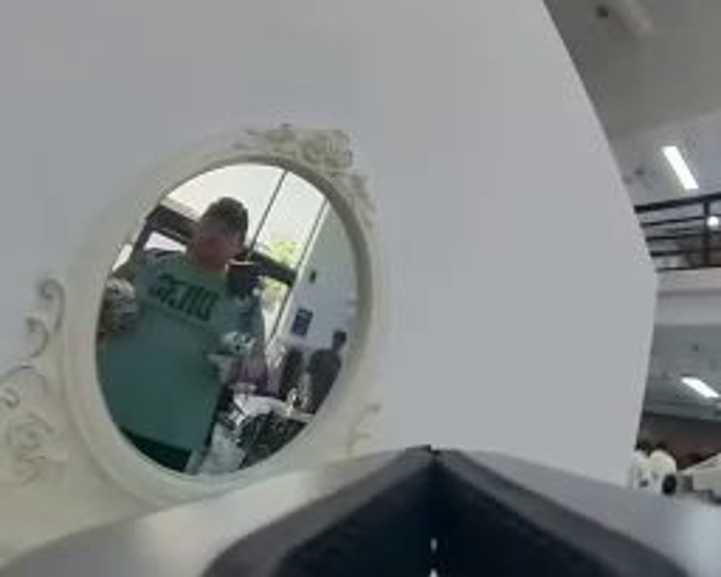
Prompt: Camera-wise, the spot at (x=128, y=333) or the spot at (x=406, y=204), which is closer?
Response: the spot at (x=128, y=333)

Prompt: What is the depth value of the spot at (x=167, y=184)?
Response: roughly 661 mm

Prompt: what depth is the spot at (x=432, y=102) at
Response: roughly 981 mm

Prompt: In terms of distance to the camera, which is greater: the spot at (x=139, y=161) or the spot at (x=598, y=54)?
Response: the spot at (x=598, y=54)

Prompt: What distance separates the spot at (x=125, y=446) from the camera?
Response: roughly 638 mm

